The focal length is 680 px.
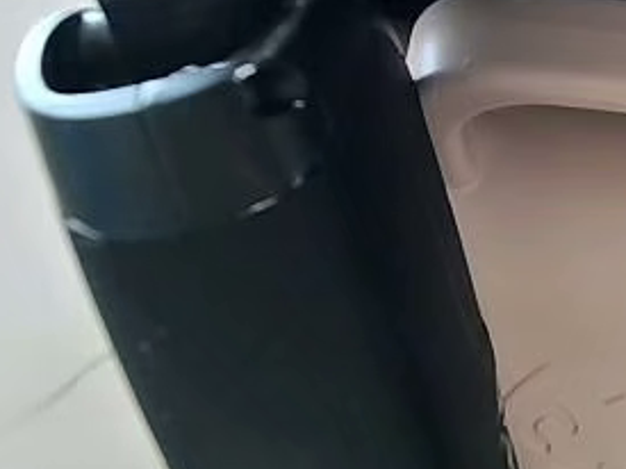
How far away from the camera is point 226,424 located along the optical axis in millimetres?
73

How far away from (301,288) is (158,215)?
0.014m

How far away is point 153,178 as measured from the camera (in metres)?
0.061

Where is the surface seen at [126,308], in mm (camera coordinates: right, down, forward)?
(-16, 6, 68)

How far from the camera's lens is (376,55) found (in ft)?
0.209

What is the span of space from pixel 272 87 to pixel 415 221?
0.069 feet

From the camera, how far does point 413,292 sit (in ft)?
0.231

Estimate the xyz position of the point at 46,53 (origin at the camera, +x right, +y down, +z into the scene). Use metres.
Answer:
(-0.023, -0.016, 0.067)

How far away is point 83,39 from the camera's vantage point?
67mm

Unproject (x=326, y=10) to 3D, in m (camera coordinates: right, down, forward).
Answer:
(0.001, -0.020, 0.060)

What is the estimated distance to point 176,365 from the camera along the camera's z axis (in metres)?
0.070

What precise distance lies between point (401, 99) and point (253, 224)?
19mm

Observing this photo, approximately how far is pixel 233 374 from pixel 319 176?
0.071ft

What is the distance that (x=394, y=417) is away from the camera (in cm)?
7.4

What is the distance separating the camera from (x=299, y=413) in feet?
0.237

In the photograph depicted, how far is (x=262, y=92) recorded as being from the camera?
0.190 feet
